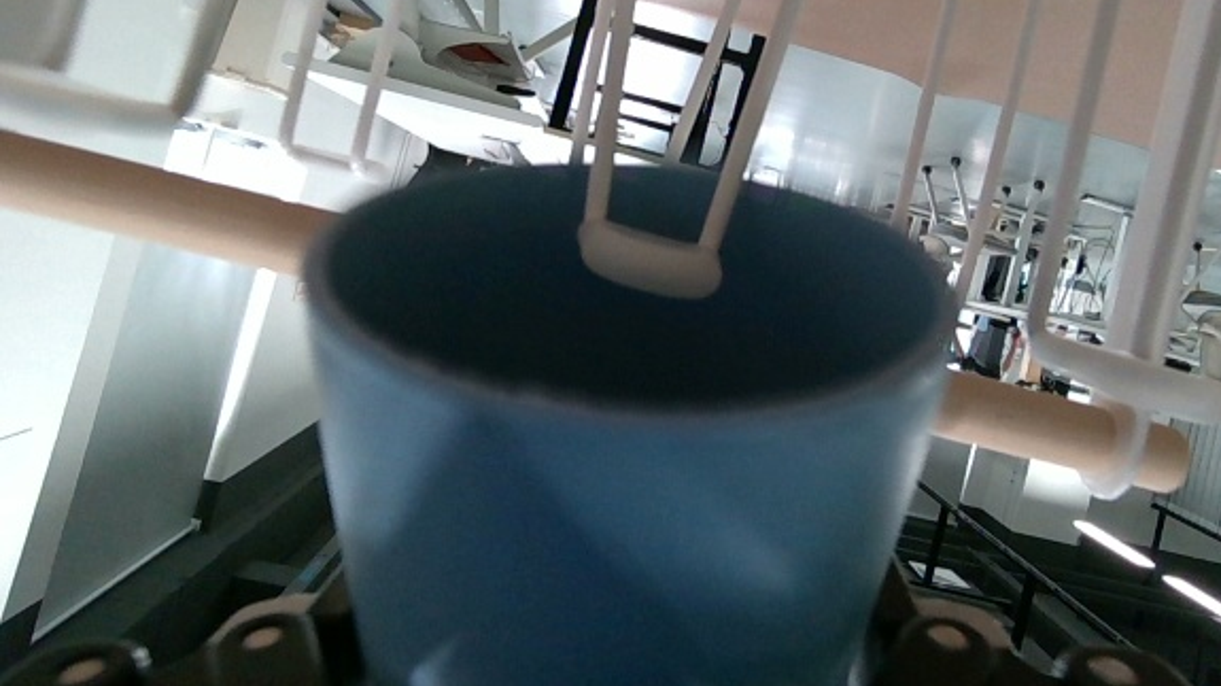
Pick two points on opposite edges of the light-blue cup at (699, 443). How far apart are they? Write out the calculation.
Physical size ≈ 9.5 cm
Opposite edges: (323, 447), (926, 442)
Size in the image = sqrt((926 - 323)^2 + (447 - 442)^2) = 603 px
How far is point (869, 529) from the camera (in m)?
0.13
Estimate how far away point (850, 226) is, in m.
0.17
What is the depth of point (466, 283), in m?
0.16
